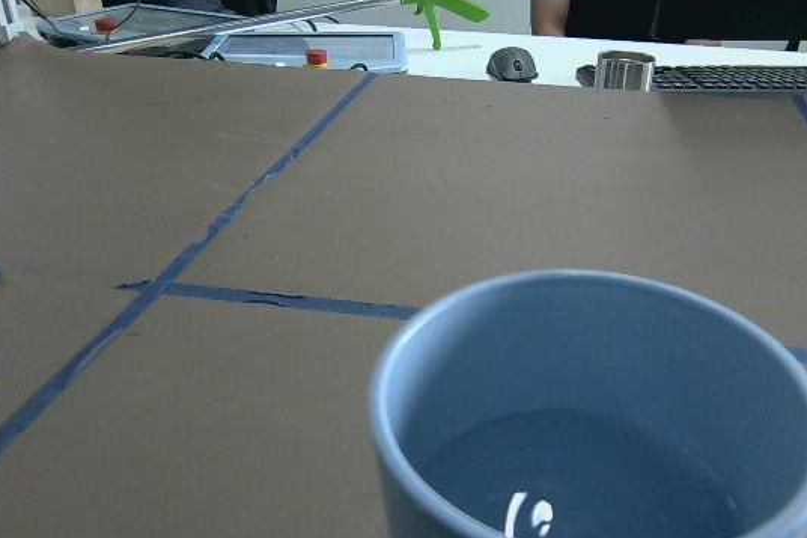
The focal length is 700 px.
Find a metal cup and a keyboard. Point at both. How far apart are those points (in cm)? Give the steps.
Metal cup: pixel (627, 70), depth ~ 68.5 cm
Keyboard: pixel (741, 76), depth ~ 103.8 cm
Gap in the image plane ~ 26.2 cm
Depth gap = 103.8 - 68.5 = 35.3 cm
Distance = sqrt(gap in the image plane**2 + depth gap**2) = sqrt(26.2**2 + 35.3**2) = 44.0 cm
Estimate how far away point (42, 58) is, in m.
0.690
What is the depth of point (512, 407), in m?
0.163
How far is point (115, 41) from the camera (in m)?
1.020
